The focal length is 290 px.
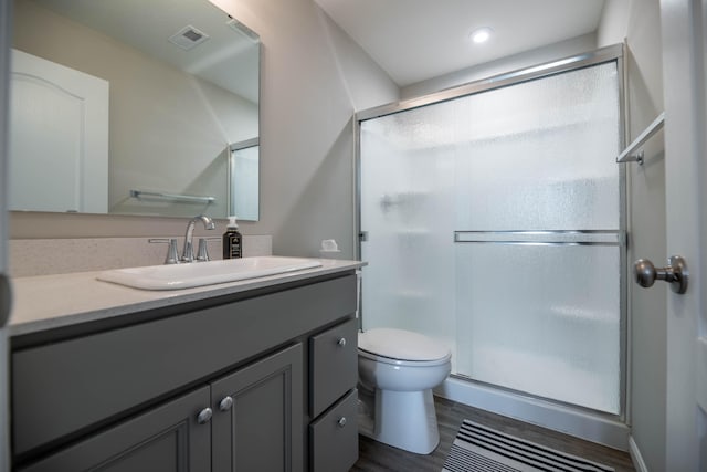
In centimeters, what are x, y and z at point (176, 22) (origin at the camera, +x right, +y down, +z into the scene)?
(-68, -81, 111)

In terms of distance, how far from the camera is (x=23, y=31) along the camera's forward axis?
78cm

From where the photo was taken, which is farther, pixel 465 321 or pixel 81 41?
pixel 465 321

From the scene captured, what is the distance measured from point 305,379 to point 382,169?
1553 mm

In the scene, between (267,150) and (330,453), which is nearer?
(330,453)

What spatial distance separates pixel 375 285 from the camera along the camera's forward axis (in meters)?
2.11

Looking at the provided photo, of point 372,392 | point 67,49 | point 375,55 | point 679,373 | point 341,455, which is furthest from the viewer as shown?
point 375,55

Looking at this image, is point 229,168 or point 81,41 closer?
point 81,41

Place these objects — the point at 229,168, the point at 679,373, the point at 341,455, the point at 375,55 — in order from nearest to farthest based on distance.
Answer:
1. the point at 679,373
2. the point at 341,455
3. the point at 229,168
4. the point at 375,55

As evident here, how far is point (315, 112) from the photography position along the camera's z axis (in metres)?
1.78

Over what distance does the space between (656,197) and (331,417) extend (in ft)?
4.53

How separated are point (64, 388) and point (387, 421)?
1.30 metres

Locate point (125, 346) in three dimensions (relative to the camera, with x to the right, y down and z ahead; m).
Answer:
(-0.40, 0.19, 0.51)

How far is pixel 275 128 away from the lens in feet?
4.92

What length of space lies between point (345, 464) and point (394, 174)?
1.64 m

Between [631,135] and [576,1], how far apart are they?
41.0 inches

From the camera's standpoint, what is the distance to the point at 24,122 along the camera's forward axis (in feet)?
2.54

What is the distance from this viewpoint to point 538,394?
5.17 ft

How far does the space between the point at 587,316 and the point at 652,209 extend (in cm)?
63

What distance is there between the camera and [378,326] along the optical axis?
208 centimetres

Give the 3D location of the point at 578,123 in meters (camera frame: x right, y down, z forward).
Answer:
(1.14, -0.57, 1.48)

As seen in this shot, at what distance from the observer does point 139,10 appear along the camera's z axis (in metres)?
1.02

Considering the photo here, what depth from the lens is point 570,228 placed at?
1488 millimetres
